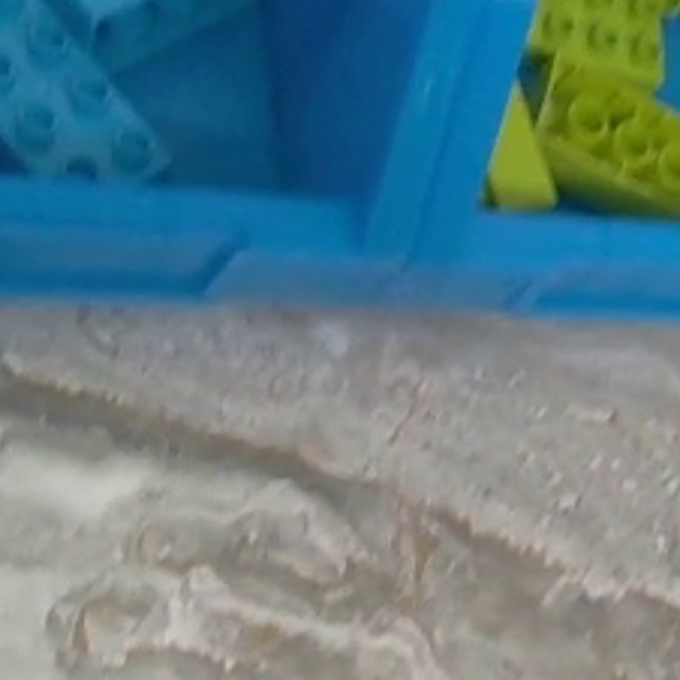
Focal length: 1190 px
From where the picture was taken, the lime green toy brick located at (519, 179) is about 0.323m away.
